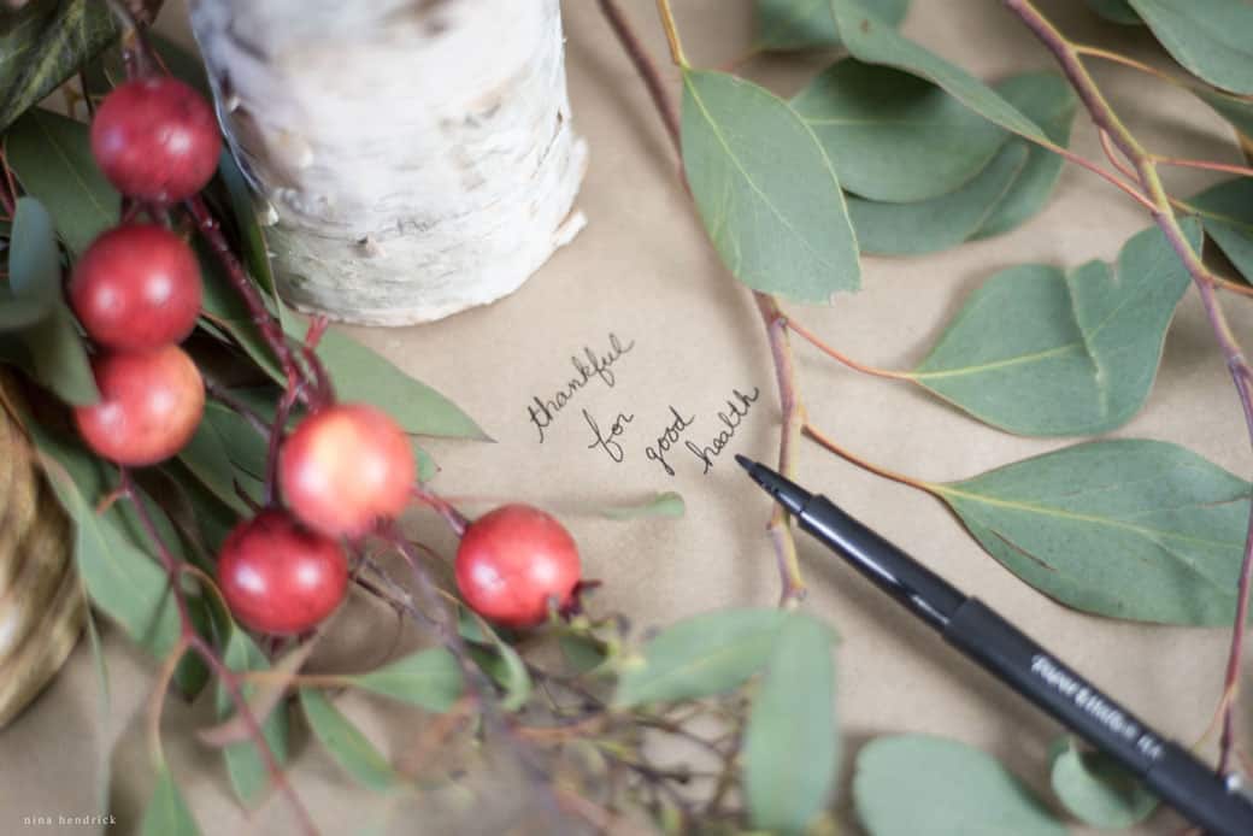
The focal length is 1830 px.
Can you estimate how wide the red berry at (346, 469) actually is? Use millimeters. Return JSON. -> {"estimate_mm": 21}
Can the hand, opened 53mm, get around the small green leaf at (1063, 341)? Return JSON. -> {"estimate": true}
Between the small green leaf at (1063, 341) and the cluster of red berry at (313, 457), who has larger size in reality? Return JSON. -> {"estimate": "cluster of red berry"}
distance from camera to the cluster of red berry at (313, 457)? Use millimeters. Return JSON. -> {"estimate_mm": 284}
